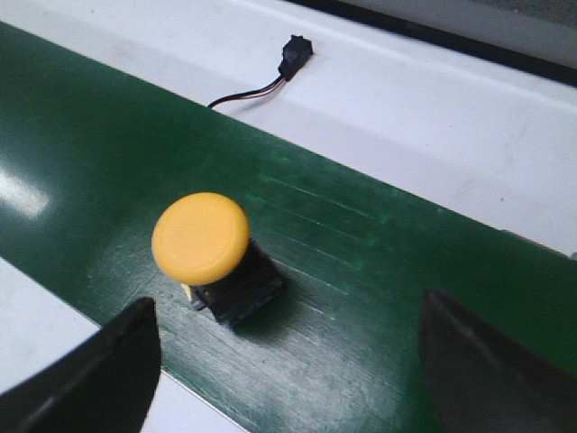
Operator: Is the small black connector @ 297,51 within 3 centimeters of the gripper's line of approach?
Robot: no
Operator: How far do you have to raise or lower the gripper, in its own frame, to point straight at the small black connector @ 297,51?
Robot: 6 centimeters up
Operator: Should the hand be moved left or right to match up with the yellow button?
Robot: left
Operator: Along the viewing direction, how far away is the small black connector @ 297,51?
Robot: 38 centimeters
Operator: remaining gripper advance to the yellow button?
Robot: 6 centimeters
